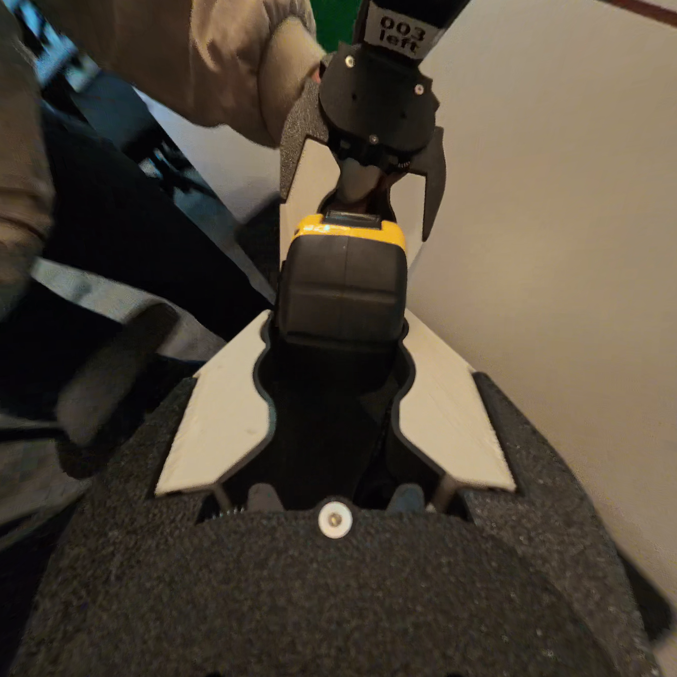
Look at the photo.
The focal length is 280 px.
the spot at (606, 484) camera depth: 261 mm
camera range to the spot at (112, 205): 471 mm
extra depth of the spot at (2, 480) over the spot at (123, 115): 263 mm
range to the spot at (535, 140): 371 mm
